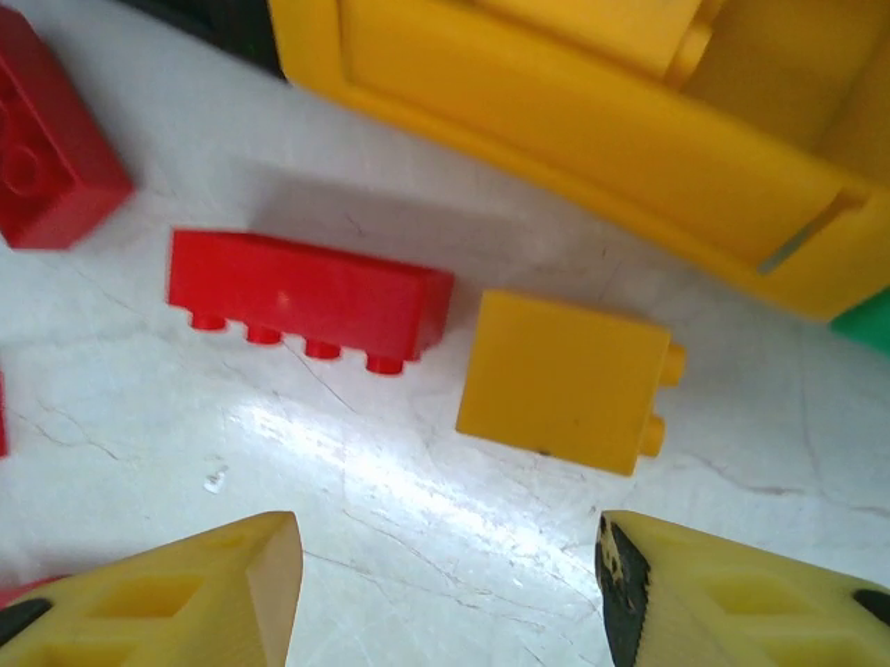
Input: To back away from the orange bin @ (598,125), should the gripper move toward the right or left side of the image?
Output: left
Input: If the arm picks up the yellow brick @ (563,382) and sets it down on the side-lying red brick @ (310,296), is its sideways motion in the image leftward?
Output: yes
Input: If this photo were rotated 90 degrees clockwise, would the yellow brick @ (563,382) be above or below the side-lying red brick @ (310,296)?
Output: below
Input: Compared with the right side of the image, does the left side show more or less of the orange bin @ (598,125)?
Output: less
